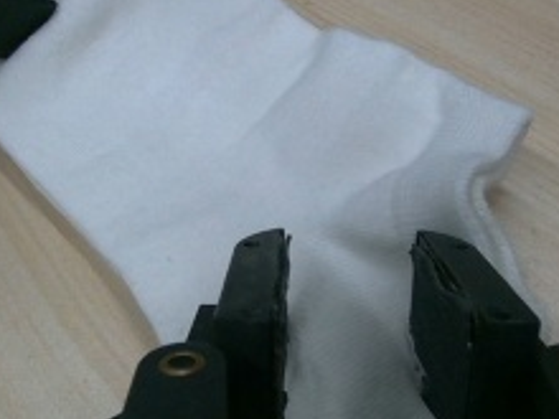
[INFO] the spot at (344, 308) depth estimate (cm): 9
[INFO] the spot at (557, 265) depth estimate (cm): 12
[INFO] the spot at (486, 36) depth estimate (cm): 15
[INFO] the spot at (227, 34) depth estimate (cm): 15
